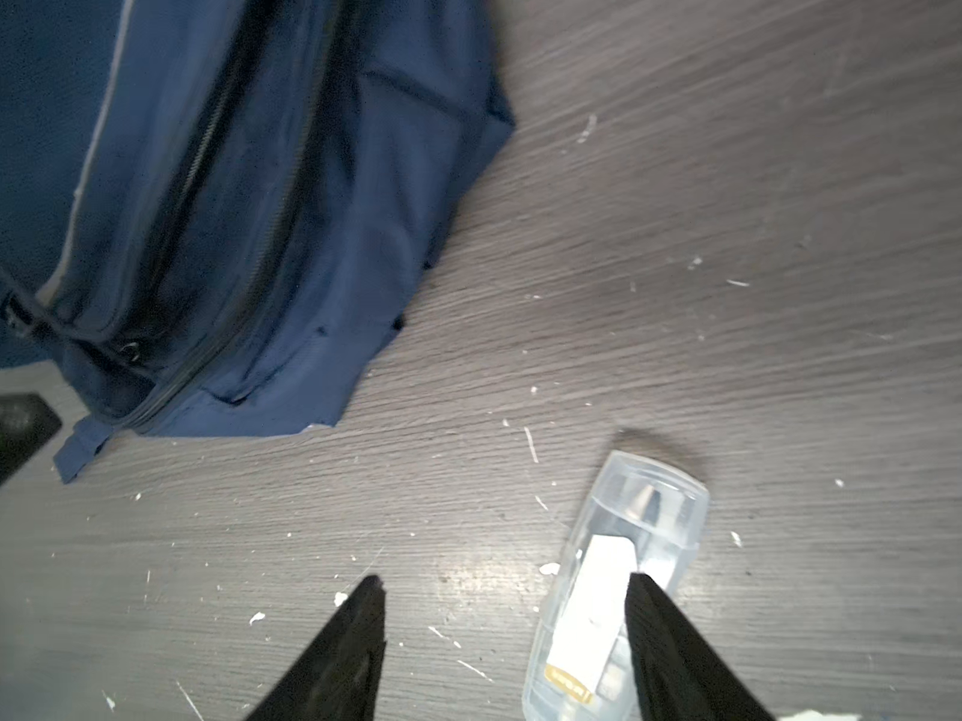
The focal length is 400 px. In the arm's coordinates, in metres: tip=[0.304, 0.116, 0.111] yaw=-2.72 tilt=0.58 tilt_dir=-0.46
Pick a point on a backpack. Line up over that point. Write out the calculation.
Backpack: at (219, 163)
Where the gripper would land: (598, 482)
Gap right in the picture ≈ -0.137 m
Gap up in the picture ≈ 0.120 m
Picture right, in the arm's axes = (cos(yaw), sin(yaw)) = (cos(-2.72), sin(-2.72)) = (-0.912, -0.409)
Picture up, in the arm's axes = (-sin(yaw), cos(yaw)) = (0.409, -0.912)
Move = gap right · picture right + gap up · picture up = -0.137 · (-0.912, -0.409) + 0.120 · (0.409, -0.912) = (0.174, -0.053) m
New position = tip + move = (0.304, 0.116) + (0.174, -0.053) = (0.478, 0.063) m
Length of the move = √(0.174² + (-0.053)²) = 0.182 m
Lined up already (within 0.02 m)? 0.182 ≥ 0.02, so no
